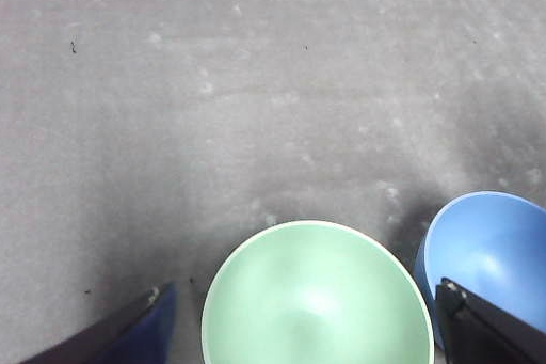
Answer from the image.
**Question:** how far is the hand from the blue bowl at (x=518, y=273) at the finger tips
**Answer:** 341mm

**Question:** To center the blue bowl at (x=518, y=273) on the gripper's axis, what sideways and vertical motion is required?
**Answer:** 182mm right, 136mm down

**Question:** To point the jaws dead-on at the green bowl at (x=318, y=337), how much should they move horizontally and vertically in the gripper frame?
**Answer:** 8mm right, 159mm down

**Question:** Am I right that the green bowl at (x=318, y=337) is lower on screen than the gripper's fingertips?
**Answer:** yes

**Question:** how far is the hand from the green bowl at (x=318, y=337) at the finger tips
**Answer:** 253mm

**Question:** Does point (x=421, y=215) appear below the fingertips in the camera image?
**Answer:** no

